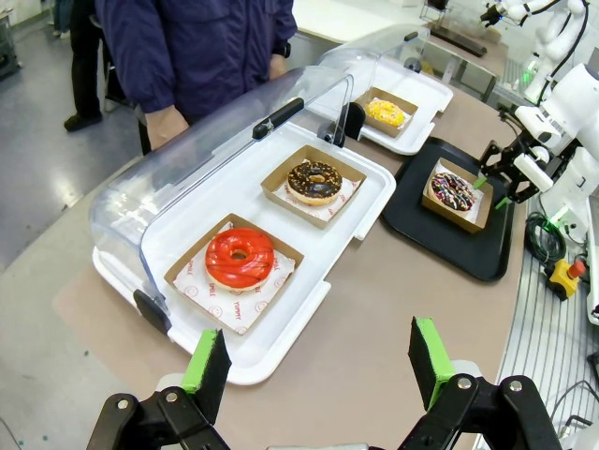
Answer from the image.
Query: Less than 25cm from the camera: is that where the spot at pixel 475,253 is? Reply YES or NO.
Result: NO
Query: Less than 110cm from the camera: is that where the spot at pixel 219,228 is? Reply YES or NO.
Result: YES
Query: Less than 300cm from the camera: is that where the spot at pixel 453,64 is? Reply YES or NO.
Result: YES
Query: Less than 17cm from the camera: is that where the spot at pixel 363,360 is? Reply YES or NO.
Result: NO
